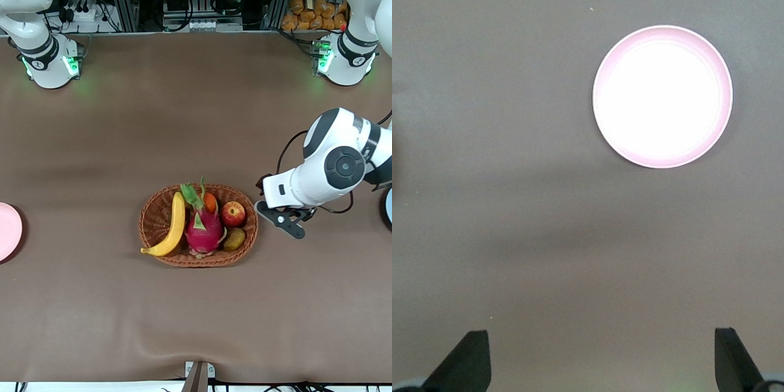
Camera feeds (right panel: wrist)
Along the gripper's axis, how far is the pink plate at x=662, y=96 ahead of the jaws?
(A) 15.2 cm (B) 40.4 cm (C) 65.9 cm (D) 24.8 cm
B
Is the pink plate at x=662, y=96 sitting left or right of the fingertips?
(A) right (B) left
A
